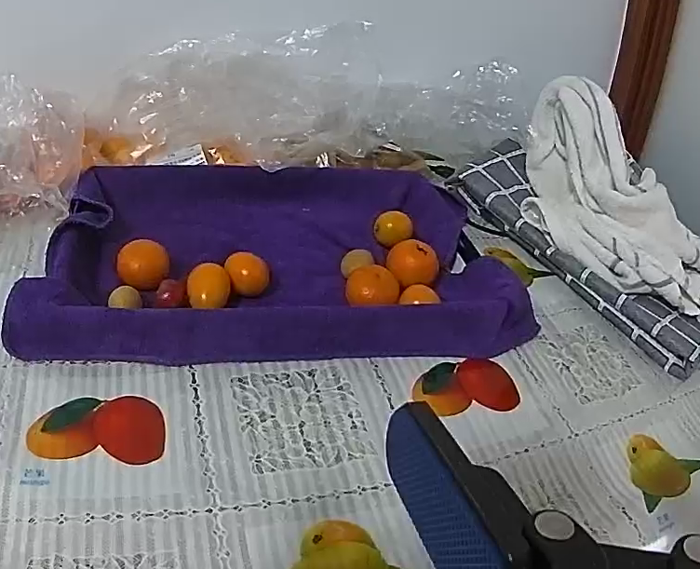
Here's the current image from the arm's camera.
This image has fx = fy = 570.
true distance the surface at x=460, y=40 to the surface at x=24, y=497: 64.1 cm
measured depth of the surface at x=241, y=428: 33.6 cm
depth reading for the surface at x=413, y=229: 53.2 cm
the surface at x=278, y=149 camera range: 54.1 cm
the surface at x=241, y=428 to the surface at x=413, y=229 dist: 26.9 cm
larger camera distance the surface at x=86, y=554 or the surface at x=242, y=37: The surface at x=242, y=37
